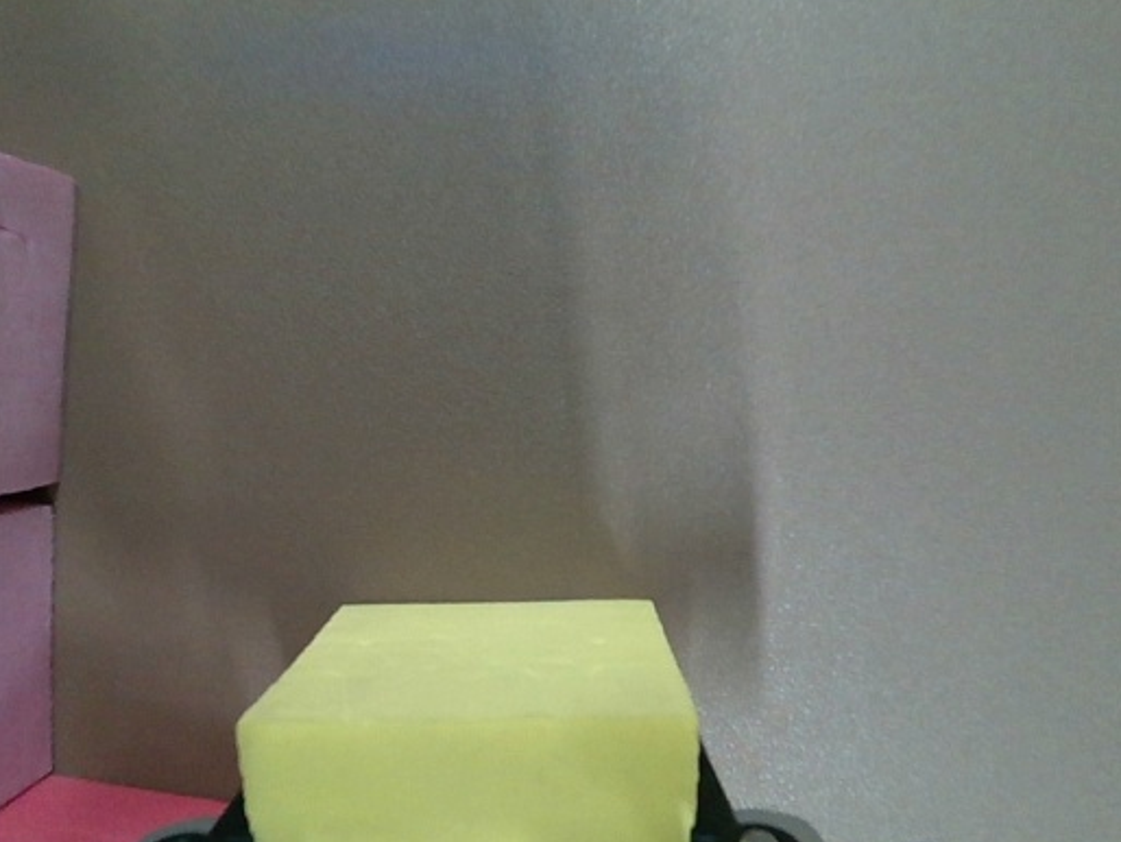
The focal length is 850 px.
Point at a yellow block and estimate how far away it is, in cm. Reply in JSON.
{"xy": [469, 773], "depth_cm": 11.5}
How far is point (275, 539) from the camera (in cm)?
17.6
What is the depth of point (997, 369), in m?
0.17
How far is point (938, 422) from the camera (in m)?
0.17
